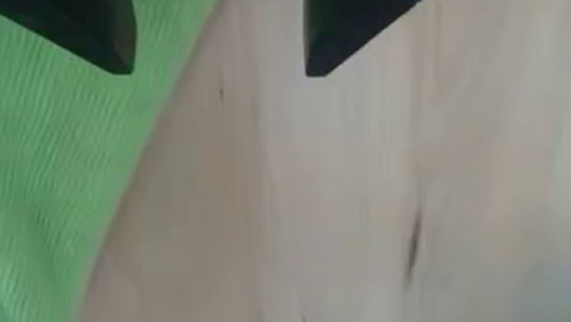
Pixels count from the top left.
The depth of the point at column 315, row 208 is 0.192m.
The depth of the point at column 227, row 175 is 0.190m.
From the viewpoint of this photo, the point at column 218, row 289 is 0.209m away.
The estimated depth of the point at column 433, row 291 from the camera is 0.201m.
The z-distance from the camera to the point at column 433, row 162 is 0.182m.
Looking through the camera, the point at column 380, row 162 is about 0.184m away.
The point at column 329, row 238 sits 0.196m from the camera.
